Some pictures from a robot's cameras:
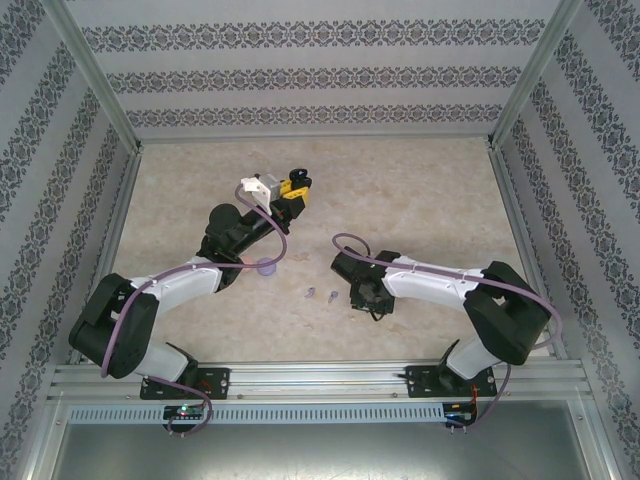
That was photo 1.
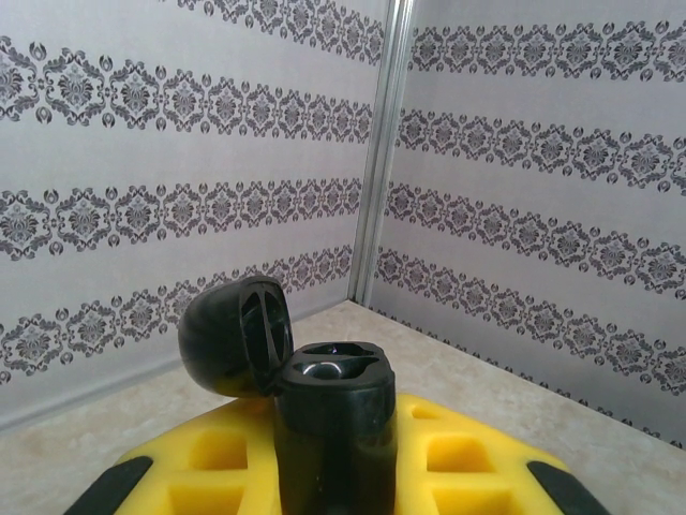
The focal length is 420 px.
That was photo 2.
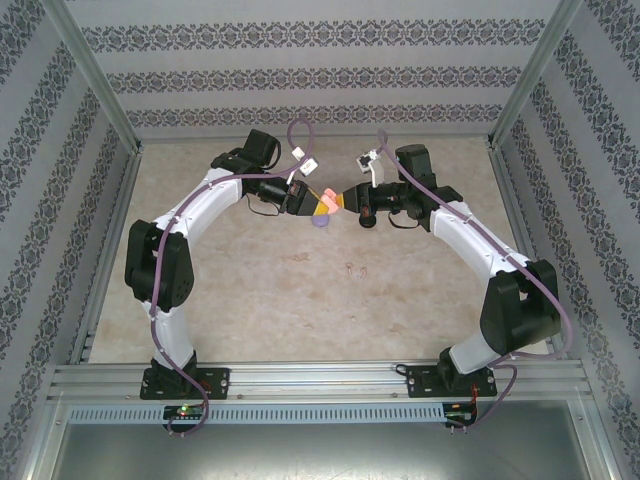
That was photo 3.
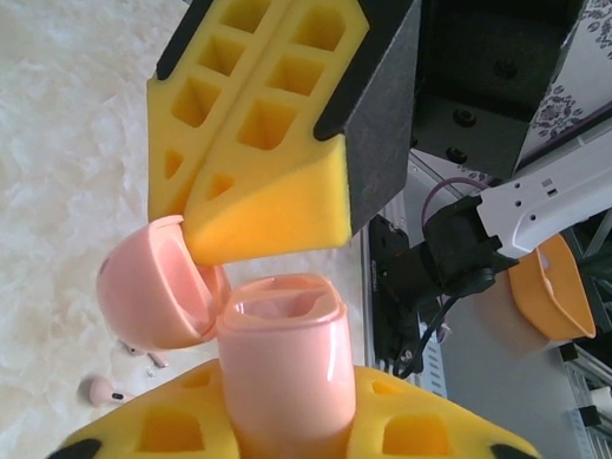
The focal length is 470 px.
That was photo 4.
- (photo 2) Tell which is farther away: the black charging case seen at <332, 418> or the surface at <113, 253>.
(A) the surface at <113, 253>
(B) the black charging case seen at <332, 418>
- A
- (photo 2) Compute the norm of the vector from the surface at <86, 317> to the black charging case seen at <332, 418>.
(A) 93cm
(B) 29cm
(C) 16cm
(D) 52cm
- D
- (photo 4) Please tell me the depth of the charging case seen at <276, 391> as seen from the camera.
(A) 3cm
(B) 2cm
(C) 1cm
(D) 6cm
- D
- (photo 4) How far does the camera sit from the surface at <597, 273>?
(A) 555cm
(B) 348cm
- B
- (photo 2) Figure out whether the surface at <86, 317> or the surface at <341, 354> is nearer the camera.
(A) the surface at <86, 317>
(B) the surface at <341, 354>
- B
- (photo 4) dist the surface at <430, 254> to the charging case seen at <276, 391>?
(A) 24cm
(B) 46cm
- B
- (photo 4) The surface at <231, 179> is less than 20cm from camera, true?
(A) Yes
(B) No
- A
